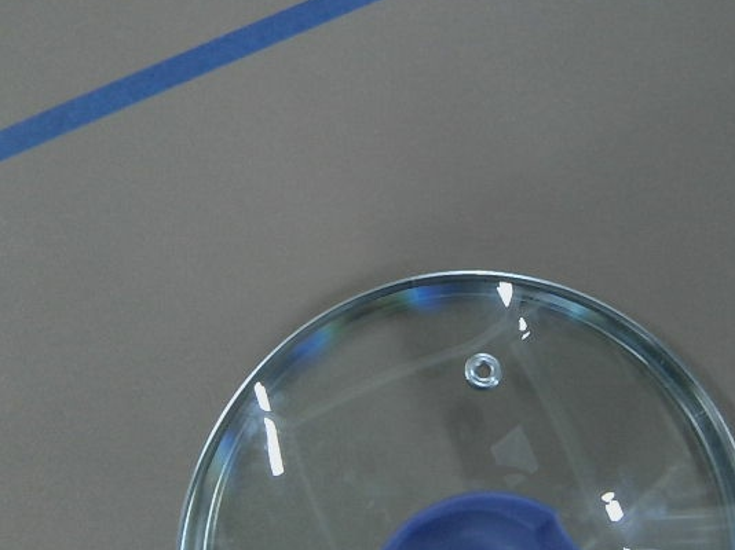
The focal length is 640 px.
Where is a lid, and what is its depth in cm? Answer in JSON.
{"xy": [460, 422], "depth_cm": 21.3}
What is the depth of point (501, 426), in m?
0.213
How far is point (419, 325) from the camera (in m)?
0.217
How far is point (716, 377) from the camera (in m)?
0.217
